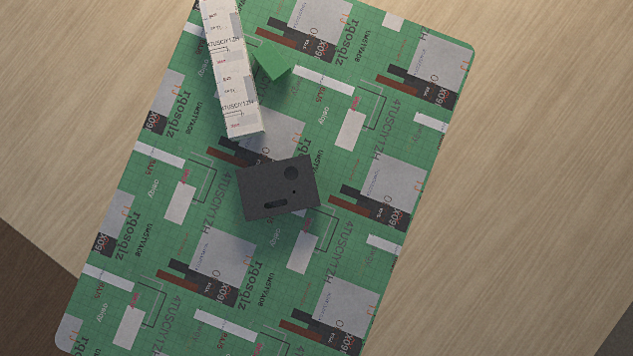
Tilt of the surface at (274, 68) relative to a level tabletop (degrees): 0
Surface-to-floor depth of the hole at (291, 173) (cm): 0.9
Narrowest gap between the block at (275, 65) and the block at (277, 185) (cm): 11.9
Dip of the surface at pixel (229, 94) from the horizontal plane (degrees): 0
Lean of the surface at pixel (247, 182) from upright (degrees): 90
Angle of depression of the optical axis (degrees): 88
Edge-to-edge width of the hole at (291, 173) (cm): 2.1
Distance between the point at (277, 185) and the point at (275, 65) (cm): 18.3
